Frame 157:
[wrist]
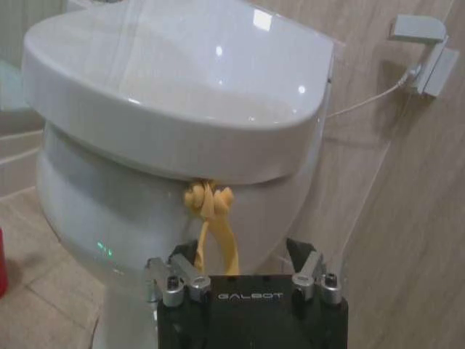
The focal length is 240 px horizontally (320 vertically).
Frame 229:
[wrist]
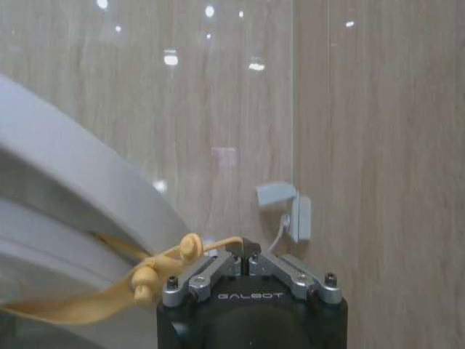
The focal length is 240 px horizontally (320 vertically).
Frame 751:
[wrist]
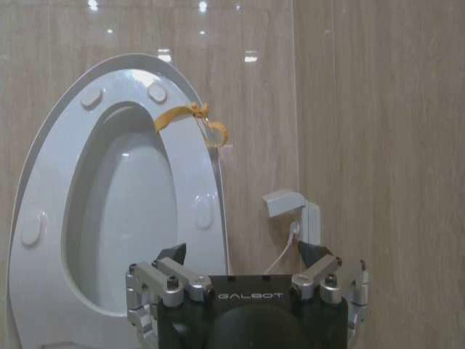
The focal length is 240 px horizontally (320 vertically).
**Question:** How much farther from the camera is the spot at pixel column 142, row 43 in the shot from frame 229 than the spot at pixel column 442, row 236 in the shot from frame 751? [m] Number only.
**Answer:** 0.360

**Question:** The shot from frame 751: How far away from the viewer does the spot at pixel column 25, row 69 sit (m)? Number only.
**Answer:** 0.690

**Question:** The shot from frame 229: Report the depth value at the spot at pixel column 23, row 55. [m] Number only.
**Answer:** 0.628

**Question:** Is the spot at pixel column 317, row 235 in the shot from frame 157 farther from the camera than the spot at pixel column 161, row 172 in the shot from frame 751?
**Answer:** yep

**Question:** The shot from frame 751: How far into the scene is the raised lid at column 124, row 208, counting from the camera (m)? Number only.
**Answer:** 0.486

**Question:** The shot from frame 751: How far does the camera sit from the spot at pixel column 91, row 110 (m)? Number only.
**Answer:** 0.453

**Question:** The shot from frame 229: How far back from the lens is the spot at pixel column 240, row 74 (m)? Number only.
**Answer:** 0.686

